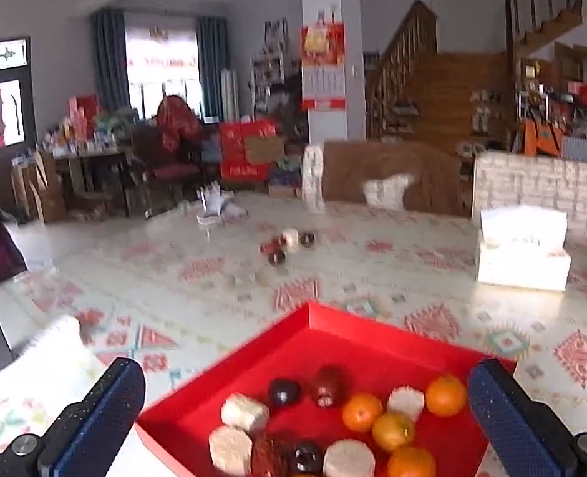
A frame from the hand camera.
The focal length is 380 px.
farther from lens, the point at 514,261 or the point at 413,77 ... The point at 413,77.
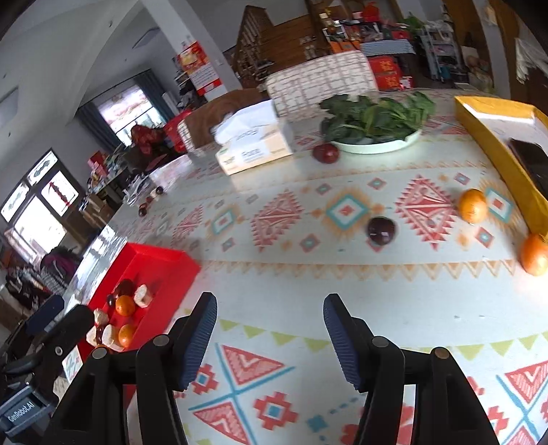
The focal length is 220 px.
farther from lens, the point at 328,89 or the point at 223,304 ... The point at 328,89.
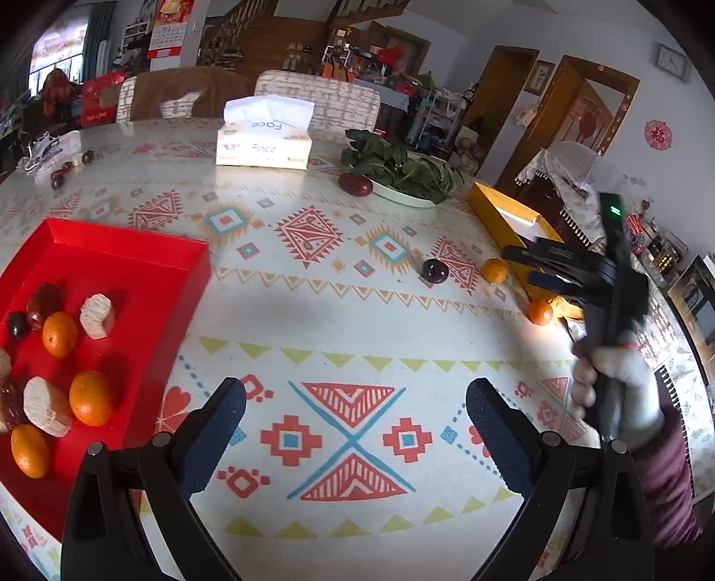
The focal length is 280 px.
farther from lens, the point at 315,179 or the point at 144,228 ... The point at 315,179.
